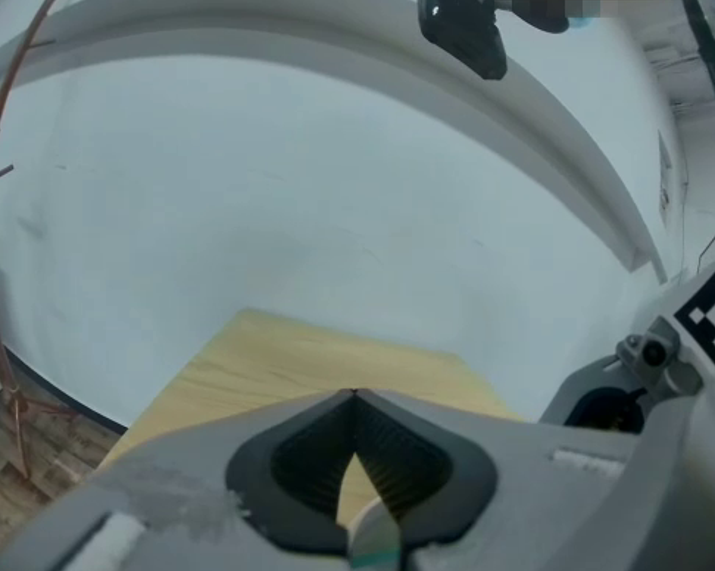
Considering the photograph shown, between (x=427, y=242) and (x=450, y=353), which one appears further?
(x=450, y=353)

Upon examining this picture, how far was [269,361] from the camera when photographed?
34.4cm

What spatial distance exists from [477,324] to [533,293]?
251 mm

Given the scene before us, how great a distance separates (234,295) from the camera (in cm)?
48.1

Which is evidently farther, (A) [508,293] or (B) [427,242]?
(A) [508,293]

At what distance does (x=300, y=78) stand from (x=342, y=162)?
223 mm

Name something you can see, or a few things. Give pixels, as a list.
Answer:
- cup wall (377, 542)

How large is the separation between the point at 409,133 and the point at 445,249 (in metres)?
0.30

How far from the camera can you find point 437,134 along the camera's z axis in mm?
463

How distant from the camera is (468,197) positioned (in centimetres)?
52.2

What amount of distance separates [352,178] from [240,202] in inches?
9.93

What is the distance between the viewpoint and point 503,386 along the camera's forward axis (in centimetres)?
75.3

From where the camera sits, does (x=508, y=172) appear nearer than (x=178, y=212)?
No

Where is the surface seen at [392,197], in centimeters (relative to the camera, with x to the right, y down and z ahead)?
(8.1, -20.1, 48.7)

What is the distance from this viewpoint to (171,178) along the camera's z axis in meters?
0.38

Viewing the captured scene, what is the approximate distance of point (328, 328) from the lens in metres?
0.54

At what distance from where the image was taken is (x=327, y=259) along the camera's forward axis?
49.9 centimetres

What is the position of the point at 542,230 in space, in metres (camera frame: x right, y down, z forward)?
(0.602, -0.171, 0.599)
